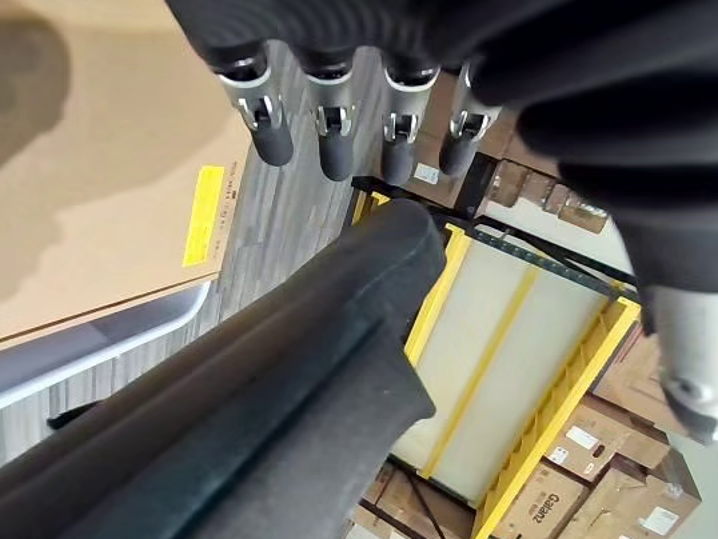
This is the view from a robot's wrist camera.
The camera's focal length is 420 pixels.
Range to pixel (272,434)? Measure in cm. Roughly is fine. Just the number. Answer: 8
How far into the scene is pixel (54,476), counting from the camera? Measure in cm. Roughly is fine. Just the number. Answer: 7
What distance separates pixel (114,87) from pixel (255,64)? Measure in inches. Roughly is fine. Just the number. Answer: 10
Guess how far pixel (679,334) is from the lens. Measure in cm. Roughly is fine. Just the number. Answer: 7
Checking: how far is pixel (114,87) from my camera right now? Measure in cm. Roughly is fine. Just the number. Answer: 30
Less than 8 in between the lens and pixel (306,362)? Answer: Yes.
